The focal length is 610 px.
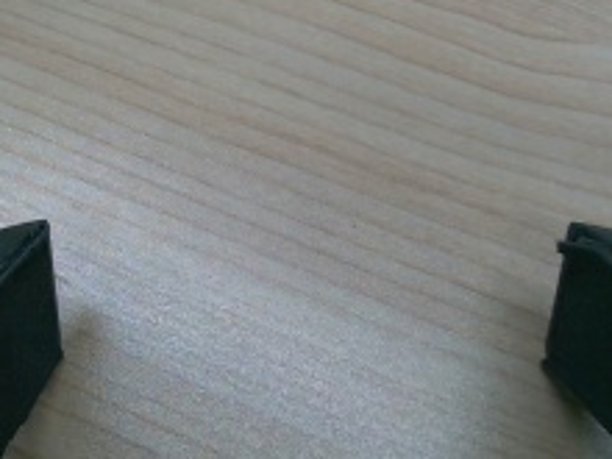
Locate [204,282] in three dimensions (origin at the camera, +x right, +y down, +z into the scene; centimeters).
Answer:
(-1.8, 0.9, 10.4)

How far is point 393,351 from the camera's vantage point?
101mm

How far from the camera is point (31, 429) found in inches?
3.55

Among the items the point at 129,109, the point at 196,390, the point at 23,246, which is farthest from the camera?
the point at 129,109

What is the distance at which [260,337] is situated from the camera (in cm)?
10.0

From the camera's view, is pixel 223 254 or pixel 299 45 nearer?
pixel 223 254

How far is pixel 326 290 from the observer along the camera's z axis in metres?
0.10

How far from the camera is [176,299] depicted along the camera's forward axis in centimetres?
10.2

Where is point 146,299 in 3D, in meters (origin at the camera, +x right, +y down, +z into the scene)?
(-0.027, 0.012, 0.102)

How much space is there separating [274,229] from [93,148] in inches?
1.55

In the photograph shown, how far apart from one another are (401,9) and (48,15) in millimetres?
80

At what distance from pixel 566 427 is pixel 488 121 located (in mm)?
59

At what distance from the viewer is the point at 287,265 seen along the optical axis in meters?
0.11

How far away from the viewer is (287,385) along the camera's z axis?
97 mm

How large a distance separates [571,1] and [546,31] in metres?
0.01

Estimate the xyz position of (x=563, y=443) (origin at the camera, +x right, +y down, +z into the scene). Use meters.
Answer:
(0.039, 0.033, 0.096)

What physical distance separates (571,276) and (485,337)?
0.03m

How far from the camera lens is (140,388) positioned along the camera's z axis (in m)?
0.10

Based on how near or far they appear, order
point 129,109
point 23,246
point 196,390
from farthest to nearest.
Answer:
point 129,109
point 196,390
point 23,246

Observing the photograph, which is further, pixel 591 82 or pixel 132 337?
pixel 591 82

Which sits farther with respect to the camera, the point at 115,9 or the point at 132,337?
the point at 115,9

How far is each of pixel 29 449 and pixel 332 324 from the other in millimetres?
51

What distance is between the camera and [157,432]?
92mm
